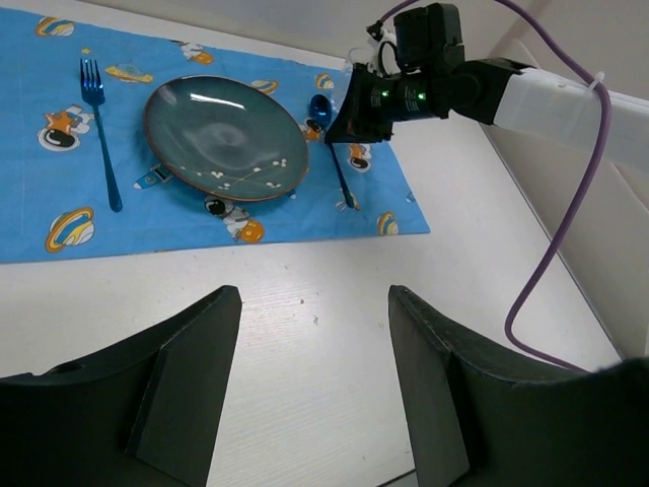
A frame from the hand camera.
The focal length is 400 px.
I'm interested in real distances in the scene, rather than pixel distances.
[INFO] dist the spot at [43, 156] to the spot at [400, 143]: 53.5 centimeters
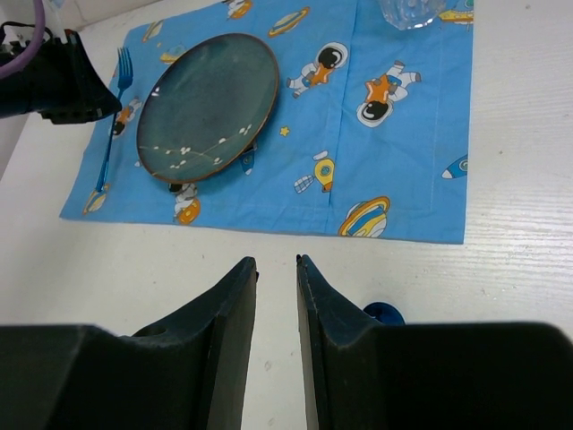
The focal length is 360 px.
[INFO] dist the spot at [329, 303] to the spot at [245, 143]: 32.0 centimeters
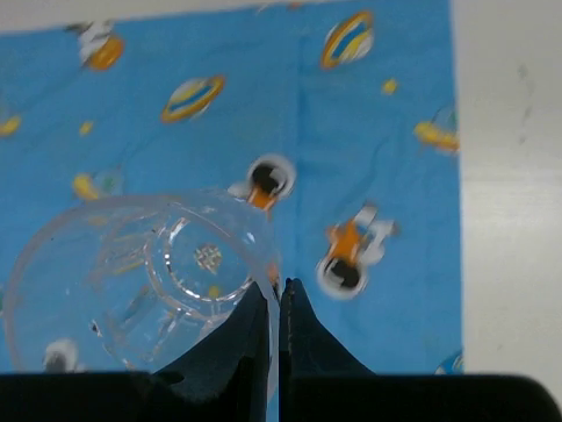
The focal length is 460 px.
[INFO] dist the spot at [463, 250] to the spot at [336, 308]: 10.3 centimeters
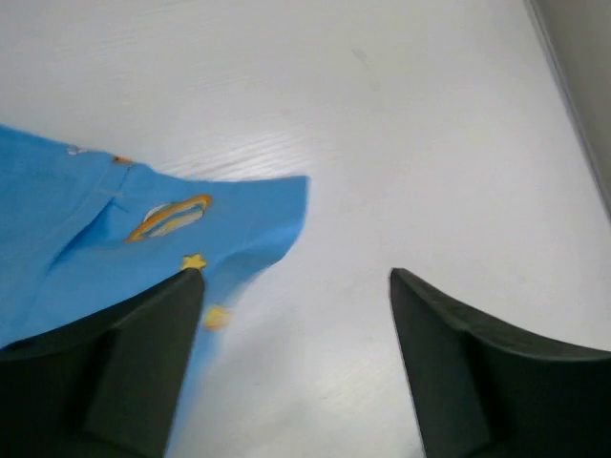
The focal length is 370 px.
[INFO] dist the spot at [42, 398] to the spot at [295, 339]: 23.1 centimeters
